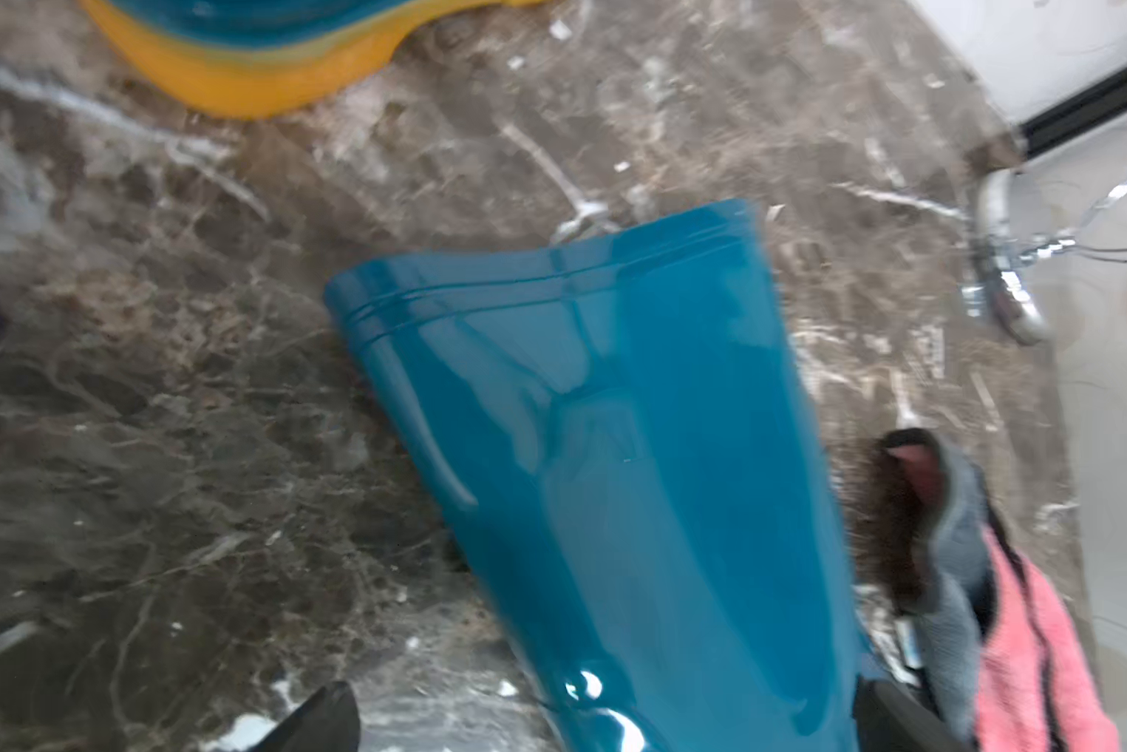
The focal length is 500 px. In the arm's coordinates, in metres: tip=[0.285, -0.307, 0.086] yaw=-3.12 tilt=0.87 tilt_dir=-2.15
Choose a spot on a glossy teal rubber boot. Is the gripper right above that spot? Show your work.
Glossy teal rubber boot: at (590, 393)
Going straight down, the gripper lands at: (471, 645)
Error right in the picture ≈ 0.027 m
Error up in the picture ≈ 0.074 m
Picture right, in the arm's axes = (cos(yaw), sin(yaw)) = (cos(-3.12), sin(-3.12)) = (-1.000, -0.022)
Picture up, in the arm's axes = (-sin(yaw), cos(yaw)) = (0.022, -1.000)
Move = error right · picture right + error up · picture up = 0.027 · (-1.000, -0.022) + 0.074 · (0.022, -1.000) = (-0.025, -0.075) m
New position = tip + move = (0.285, -0.307) + (-0.025, -0.075) = (0.260, -0.382) m
Length of the move = √((-0.025)² + (-0.075)²) = 0.079 m
Lined up (within 0.02 m)? 0.079 ≥ 0.02, so no
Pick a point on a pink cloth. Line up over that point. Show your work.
Pink cloth: at (1014, 737)
Going straight down, the gripper lands at: (471, 645)
Error right in the picture ≈ 0.287 m
Error up in the picture ≈ -0.066 m
Picture right, in the arm's axes = (cos(yaw), sin(yaw)) = (cos(-3.12), sin(-3.12)) = (-1.000, -0.022)
Picture up, in the arm's axes = (-sin(yaw), cos(yaw)) = (0.022, -1.000)
Move = error right · picture right + error up · picture up = 0.287 · (-1.000, -0.022) + (-0.066) · (0.022, -1.000) = (-0.288, 0.060) m
New position = tip + move = (0.285, -0.307) + (-0.288, 0.060) = (-0.003, -0.247) m
Length of the move = √((-0.288)² + 0.060²) = 0.294 m
Lined up already (within 0.02 m)? 0.294 ≥ 0.02, so no
